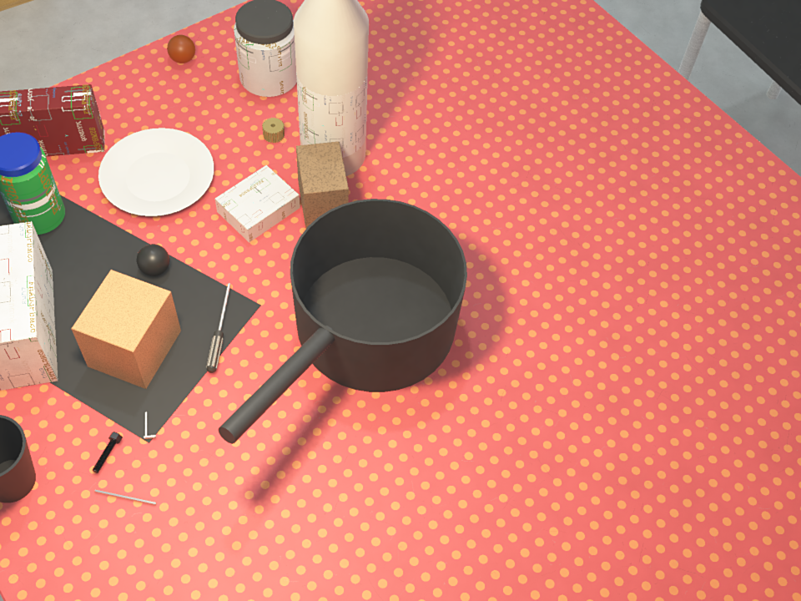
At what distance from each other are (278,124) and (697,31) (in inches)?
44.12

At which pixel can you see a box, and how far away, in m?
(127,329), 1.131 m

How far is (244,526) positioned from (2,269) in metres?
0.395

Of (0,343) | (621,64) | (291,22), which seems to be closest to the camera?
(0,343)

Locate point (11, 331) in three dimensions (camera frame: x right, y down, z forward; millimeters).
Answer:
(-420, 34, 1107)

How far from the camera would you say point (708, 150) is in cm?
143.1

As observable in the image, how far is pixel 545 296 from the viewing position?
1.286m

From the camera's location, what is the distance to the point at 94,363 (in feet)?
3.887

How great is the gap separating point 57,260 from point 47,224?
4.7cm

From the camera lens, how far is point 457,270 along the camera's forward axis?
120.2 cm

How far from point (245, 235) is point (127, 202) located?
16.2cm

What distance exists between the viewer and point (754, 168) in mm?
1417

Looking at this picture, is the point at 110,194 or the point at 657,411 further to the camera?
the point at 110,194

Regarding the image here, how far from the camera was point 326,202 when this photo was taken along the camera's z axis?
1.284m

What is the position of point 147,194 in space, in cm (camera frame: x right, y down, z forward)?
(-33.0, -13.8, 133.9)

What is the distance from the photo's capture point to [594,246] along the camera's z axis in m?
1.331

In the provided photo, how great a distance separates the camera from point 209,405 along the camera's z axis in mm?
1183

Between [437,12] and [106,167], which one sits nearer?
[106,167]
